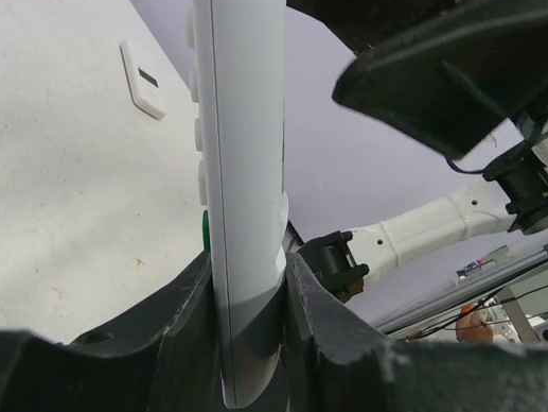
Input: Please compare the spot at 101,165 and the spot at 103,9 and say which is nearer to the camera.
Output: spot at 101,165
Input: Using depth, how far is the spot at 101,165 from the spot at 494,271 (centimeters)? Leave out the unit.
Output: 70.6
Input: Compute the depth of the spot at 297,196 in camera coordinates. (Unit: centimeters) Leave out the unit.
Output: 83.2
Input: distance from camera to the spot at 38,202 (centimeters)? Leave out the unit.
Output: 33.7
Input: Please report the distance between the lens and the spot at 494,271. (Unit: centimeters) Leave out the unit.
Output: 77.9
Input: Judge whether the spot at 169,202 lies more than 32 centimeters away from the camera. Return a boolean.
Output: true
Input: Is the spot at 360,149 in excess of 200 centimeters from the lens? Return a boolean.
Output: false
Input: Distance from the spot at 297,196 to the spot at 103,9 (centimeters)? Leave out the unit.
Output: 46.4
